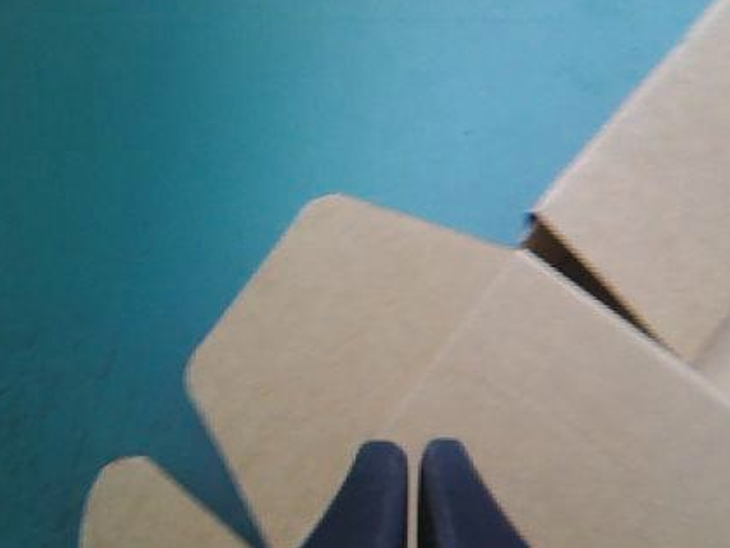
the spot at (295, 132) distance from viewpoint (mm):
532
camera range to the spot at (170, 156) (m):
0.53
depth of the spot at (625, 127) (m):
0.38
